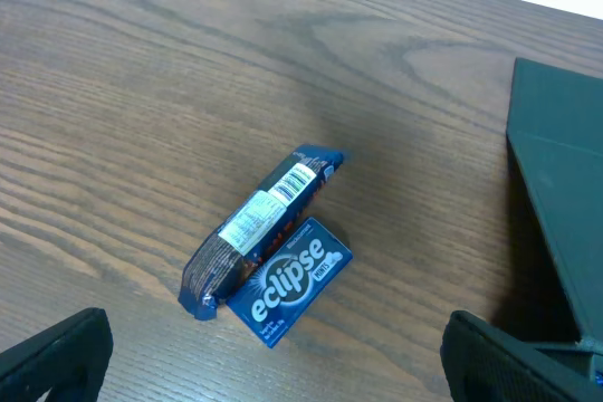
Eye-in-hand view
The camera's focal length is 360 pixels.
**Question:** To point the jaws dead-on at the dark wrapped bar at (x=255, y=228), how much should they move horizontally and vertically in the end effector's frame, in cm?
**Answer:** Left by 1.1 cm; down by 4.2 cm

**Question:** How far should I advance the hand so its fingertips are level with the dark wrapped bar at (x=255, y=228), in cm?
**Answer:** ~12.5 cm

